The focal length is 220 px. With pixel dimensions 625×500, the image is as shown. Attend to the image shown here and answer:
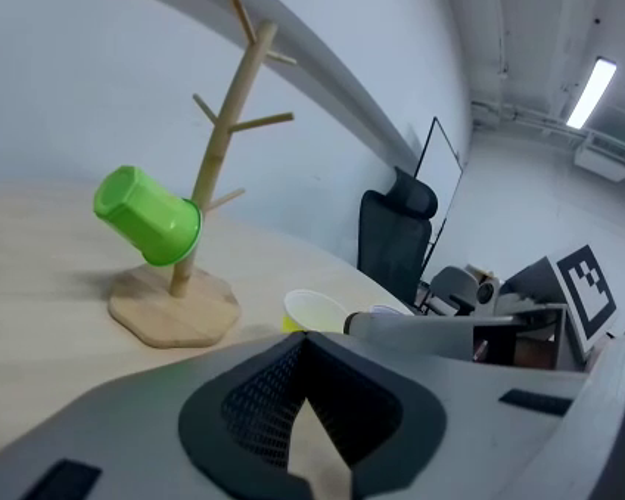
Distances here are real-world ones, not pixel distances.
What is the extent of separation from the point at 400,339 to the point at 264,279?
0.331 m

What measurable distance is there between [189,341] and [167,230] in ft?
0.374

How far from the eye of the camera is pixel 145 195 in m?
0.136

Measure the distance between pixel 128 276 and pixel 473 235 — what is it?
418.3 centimetres

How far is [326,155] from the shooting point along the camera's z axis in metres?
1.136

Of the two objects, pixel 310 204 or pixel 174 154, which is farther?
pixel 310 204

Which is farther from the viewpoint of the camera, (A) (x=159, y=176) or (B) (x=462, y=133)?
(B) (x=462, y=133)

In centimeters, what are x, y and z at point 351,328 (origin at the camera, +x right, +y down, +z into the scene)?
(2.0, 4.0, 11.2)

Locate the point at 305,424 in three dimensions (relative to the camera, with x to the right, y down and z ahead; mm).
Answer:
(-5, 171, 195)

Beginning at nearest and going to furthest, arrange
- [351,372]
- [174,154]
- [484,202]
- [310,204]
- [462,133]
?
[351,372]
[174,154]
[310,204]
[462,133]
[484,202]

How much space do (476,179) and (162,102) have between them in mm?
4294

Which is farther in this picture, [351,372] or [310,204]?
[310,204]

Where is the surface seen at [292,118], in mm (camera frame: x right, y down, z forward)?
(-17, -116, 175)

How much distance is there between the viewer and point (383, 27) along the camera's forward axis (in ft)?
2.586

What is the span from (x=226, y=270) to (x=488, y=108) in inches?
162.06

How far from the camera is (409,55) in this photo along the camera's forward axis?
1.032 metres

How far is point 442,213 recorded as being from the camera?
7.101 ft

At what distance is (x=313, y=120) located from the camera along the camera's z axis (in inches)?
37.88

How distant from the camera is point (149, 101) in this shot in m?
0.488

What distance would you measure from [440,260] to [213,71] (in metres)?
4.018

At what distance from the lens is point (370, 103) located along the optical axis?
103.4 centimetres

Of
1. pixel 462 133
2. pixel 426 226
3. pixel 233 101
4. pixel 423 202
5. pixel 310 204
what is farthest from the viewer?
pixel 462 133

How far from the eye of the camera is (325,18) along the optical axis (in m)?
0.576
